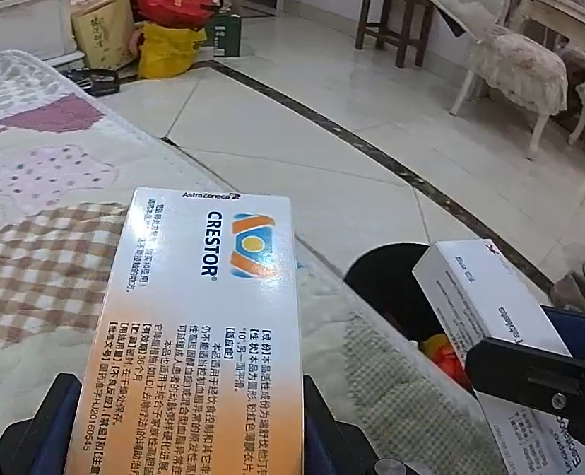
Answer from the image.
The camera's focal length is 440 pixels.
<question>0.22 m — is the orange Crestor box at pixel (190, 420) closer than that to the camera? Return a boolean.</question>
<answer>True</answer>
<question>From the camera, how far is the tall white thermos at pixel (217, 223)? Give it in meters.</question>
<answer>Can't see any tall white thermos.</answer>
